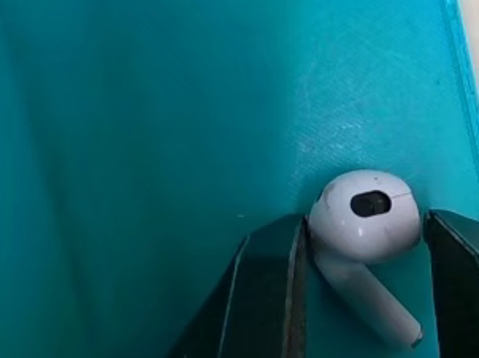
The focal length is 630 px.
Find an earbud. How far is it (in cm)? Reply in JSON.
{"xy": [365, 236], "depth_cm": 9.1}
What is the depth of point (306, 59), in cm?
10.8
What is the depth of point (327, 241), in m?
0.092
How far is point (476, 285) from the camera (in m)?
0.073
